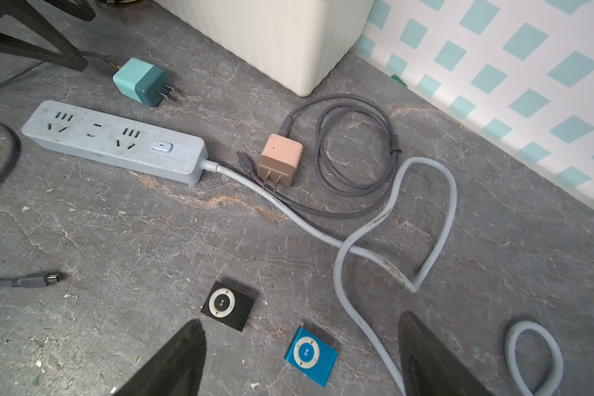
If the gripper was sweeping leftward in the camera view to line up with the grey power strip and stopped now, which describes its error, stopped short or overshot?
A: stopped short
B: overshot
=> A
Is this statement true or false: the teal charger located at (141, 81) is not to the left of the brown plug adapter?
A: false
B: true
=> A
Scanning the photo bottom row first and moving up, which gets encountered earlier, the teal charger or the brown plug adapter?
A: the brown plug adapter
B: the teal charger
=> A
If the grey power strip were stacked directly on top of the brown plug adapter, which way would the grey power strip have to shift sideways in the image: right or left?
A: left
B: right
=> B
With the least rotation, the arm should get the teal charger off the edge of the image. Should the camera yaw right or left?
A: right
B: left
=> A
